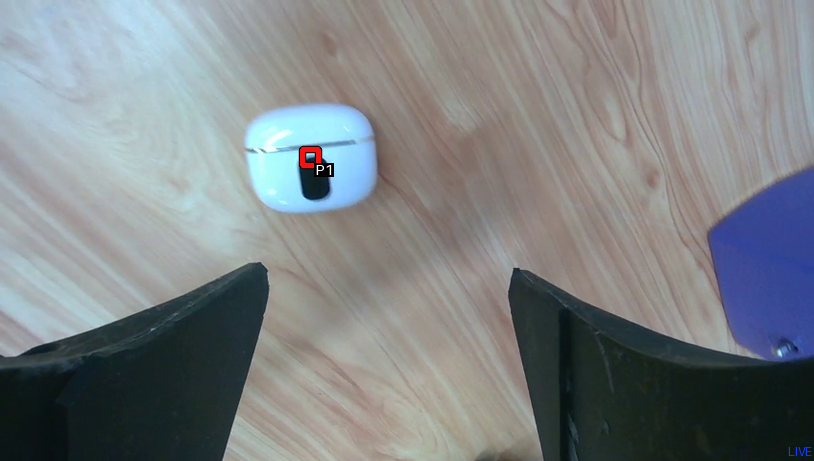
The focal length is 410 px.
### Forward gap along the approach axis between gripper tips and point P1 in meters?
0.05m

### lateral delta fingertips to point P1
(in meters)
left 0.03m

